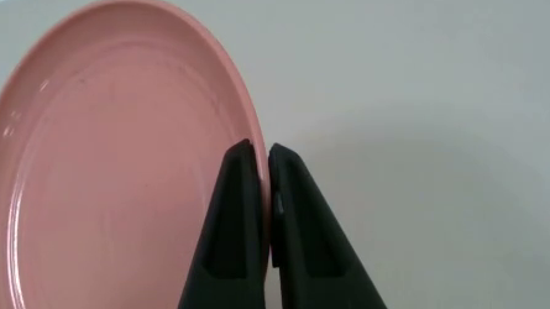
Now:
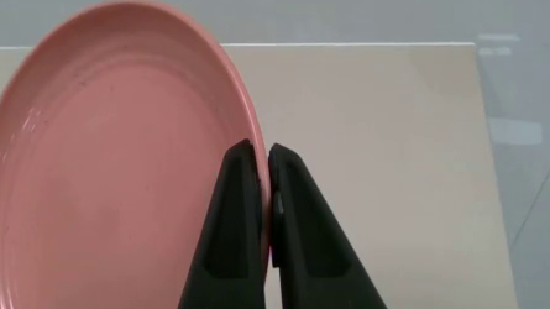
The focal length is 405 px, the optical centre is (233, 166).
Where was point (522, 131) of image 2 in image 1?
out of view
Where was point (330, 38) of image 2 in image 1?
out of view
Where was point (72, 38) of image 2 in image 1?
moved
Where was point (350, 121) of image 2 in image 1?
out of view
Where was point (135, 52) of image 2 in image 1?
moved
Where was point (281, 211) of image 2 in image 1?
on the gripper
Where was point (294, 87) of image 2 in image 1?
out of view
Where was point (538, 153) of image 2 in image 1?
out of view
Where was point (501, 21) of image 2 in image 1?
out of view
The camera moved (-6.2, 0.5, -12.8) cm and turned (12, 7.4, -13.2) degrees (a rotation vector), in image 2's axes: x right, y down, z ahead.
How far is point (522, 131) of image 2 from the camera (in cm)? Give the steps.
Same point in image 1: out of view, so can't triangulate
Depth by eye ≈ 65.5 cm
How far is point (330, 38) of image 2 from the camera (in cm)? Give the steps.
Same point in image 1: out of view, so can't triangulate
Depth by eye ≈ 65.5 cm
